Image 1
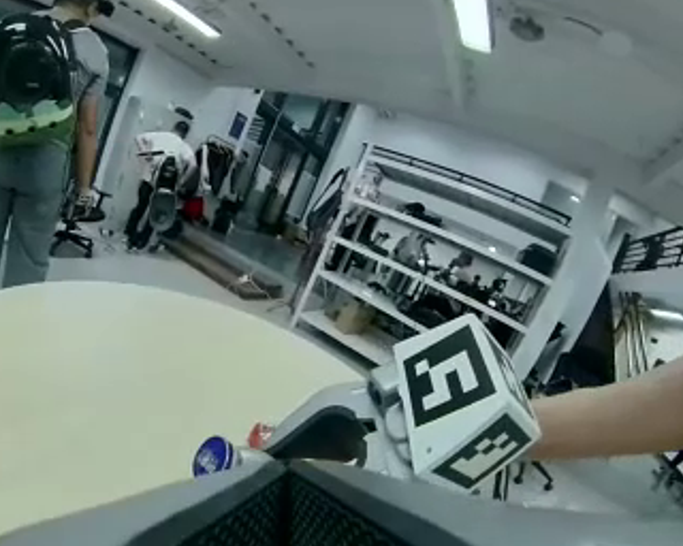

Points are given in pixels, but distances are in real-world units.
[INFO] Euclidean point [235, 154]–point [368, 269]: 3.32 metres
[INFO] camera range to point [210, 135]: 5.01 metres
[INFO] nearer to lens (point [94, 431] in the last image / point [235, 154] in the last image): Point [94, 431] in the last image
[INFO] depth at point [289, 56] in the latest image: 3.45 metres
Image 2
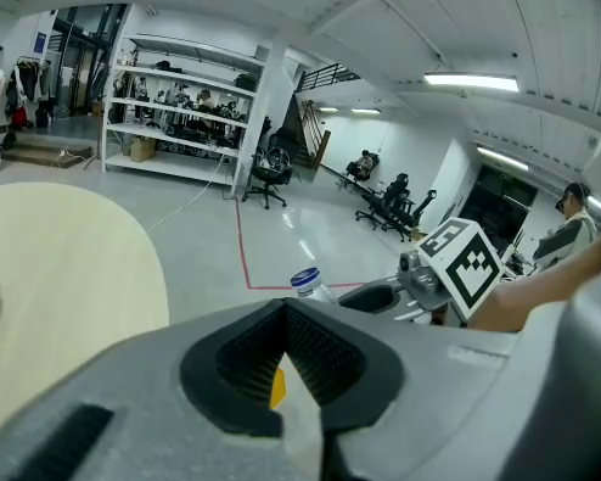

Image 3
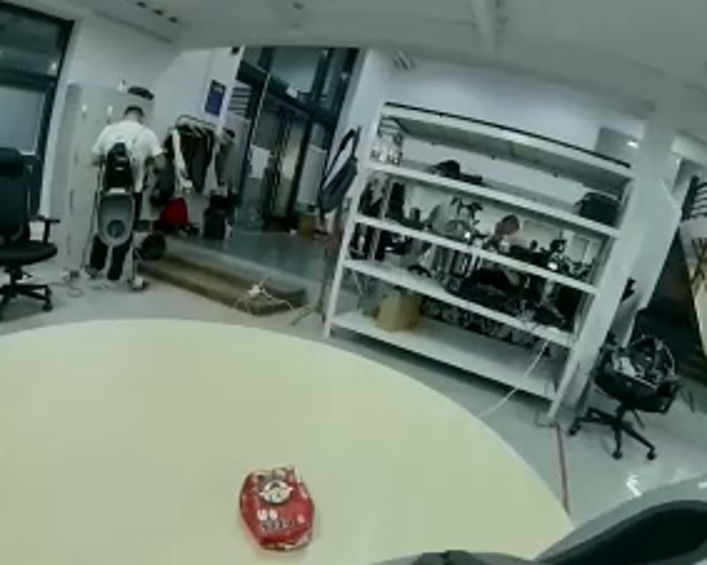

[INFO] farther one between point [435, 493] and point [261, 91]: Point [261, 91]
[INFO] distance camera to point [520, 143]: 2.40 metres
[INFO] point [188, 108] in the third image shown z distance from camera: 5.05 metres
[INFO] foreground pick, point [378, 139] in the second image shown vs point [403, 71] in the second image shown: Point [403, 71] in the second image shown
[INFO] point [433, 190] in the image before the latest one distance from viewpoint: 2.92 metres
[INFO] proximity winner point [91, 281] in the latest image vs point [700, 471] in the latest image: Point [700, 471] in the latest image
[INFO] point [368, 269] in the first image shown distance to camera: 3.69 metres
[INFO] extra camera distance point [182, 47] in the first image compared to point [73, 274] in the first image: 1.73 metres
